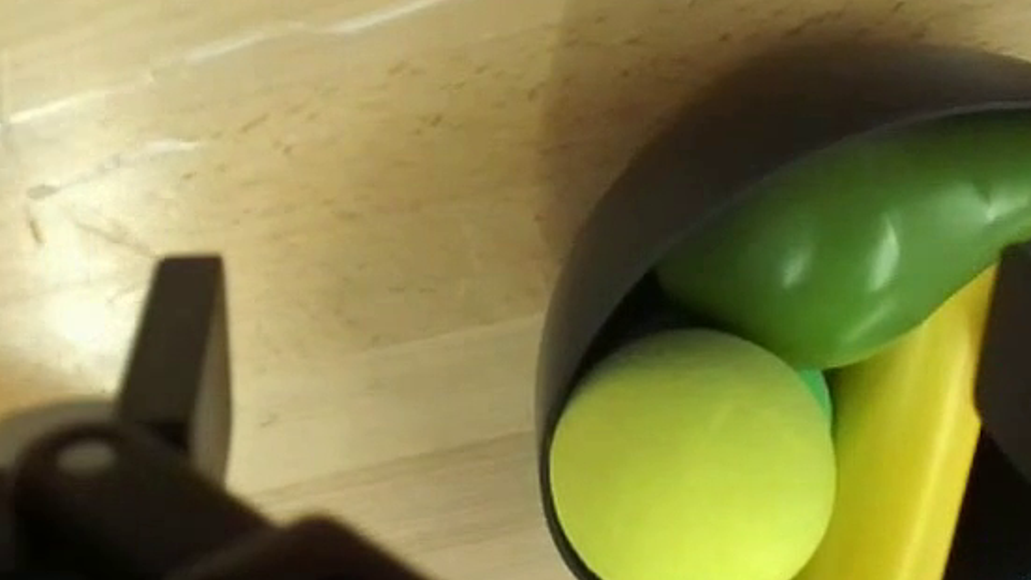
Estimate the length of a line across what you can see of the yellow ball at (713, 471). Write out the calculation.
Physical size ~ 6.4 cm
Endpoints: (549, 471), (837, 471)
Size in pixels = 837 - 549 = 288 px
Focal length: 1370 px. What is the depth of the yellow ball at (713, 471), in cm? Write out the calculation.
Distance = focal length * physical size / size in pixels = 1370 * 6.4 / 288 = 30.4 cm
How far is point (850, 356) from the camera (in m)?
0.31
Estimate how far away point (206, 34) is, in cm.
29.8
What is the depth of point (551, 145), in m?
0.33
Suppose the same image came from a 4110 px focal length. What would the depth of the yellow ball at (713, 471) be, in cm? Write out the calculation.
Distance = focal length * physical size / size in pixels = 4110 * 6.4 / 288 = 91.3 cm
